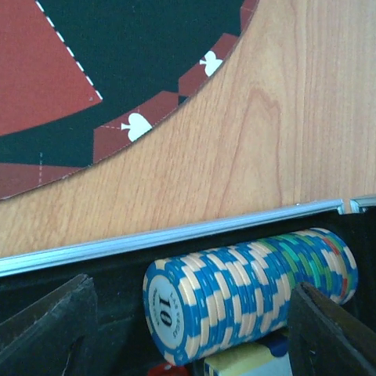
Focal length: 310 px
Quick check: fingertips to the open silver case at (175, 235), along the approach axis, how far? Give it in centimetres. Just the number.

2.6

